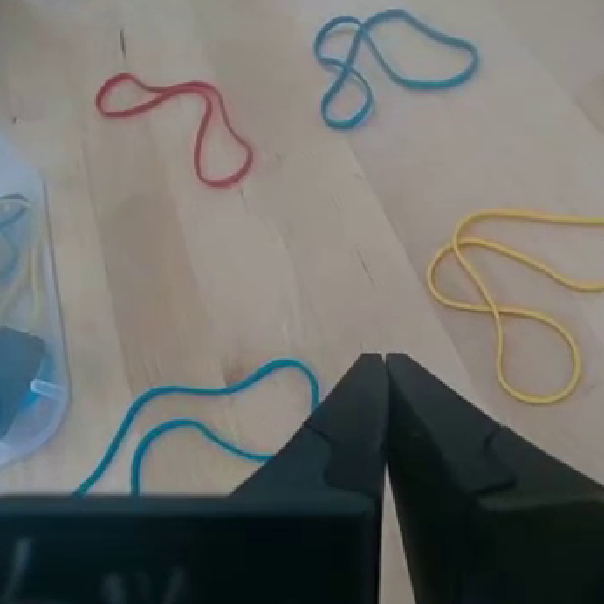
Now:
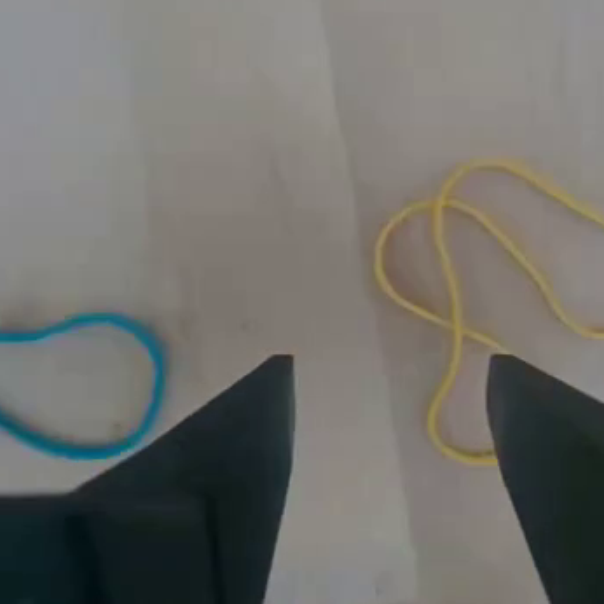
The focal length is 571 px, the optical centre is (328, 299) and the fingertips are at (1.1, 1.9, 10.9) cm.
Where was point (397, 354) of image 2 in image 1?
[459, 336]
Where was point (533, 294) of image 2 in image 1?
[540, 275]
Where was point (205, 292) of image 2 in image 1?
[333, 332]
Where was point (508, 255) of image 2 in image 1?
[512, 258]
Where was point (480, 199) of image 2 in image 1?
[483, 234]
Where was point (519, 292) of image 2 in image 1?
[528, 276]
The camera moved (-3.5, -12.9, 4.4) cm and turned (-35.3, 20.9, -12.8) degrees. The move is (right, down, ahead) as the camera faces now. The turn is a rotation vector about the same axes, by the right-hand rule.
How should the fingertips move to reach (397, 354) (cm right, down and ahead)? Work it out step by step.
In image 1: (459, 336)
Lens distortion: small
Without the rotation = (459, 336) rotated by (35.3, -20.9, 12.8) degrees = (278, -42)
Parallax in y = -42 - 354 = -396 px
Pixels from centre = -42 - 299 = -341 px
Depth = (focal length * move down - pixels from centre * move ahead) / parallax = (571 * (-12.9) - (-341) * 4.4) / (-396) = (-7365.9 - (-1500.4)) / (-396) = -5865.5 / (-396) = 14.8 cm
Right of the camera = (x - centre x) * depth / focal length = (397 - 328) * 14.8 / 571 = 1.8 cm
Down from the camera = (y - centre y) * depth / focal length = (354 - 299) * 14.8 / 571 = 1.4 cm
From the fingertips = (right, down, depth) - fingertips = (1.8, 1.4, 14.8) - (1.1, 1.9, 10.9) = (0.7, -0.5, 3.9) cm
Between the fingers? no
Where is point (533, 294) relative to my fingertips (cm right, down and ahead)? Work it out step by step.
In image 1: (540, 275)
Lens distortion: small
Without the rotation = (540, 275) rotated by (35.3, -20.9, 12.8) degrees = (384, -88)
Parallax in y = -88 - 294 = -382 px
Pixels from centre = -88 - 299 = -387 px
Depth = (focal length * move down - pixels from centre * move ahead) / parallax = (571 * (-12.9) - (-387) * 4.4) / (-382) = (-7365.9 - (-1702.8)) / (-382) = -5663.1 / (-382) = 14.8 cm
Right of the camera = (x - centre x) * depth / focal length = (533 - 328) * 14.8 / 571 = 5.3 cm
Down from the camera = (y - centre y) * depth / focal length = (294 - 299) * 14.8 / 571 = -0.1 cm
From the fingertips = (right, down, depth) - fingertips = (5.3, -0.1, 14.8) - (1.1, 1.9, 10.9) = (4.2, -2.0, 3.9) cm
Between the fingers? no
